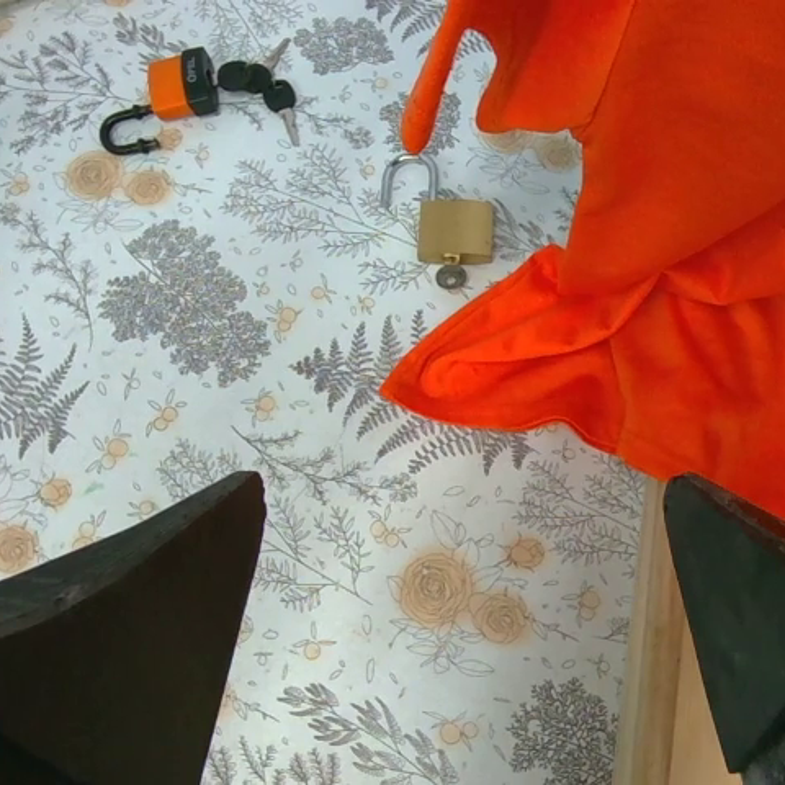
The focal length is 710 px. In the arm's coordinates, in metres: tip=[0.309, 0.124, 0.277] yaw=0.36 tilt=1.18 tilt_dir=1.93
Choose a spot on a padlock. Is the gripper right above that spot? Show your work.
Padlock: pixel (453, 219)
Where the gripper would land: (477, 574)
Offset right in the picture ≈ -0.013 m
Offset up in the picture ≈ 0.221 m
Picture right, in the arm's axes = (cos(yaw), sin(yaw)) = (cos(0.36), sin(0.36)) = (0.936, 0.352)
Picture up, in the arm's axes = (-sin(yaw), cos(yaw)) = (-0.352, 0.936)
Move = offset right × picture right + offset up × picture up = -0.013 × (0.936, 0.352) + 0.221 × (-0.352, 0.936) = (-0.090, 0.202) m
Target = tip + move = (0.309, 0.124) + (-0.090, 0.202) = (0.219, 0.326) m
Length of the move = √((-0.090)² + 0.202²) = 0.221 m
Lined up (within 0.02 m)? 0.221 ≥ 0.02, so no
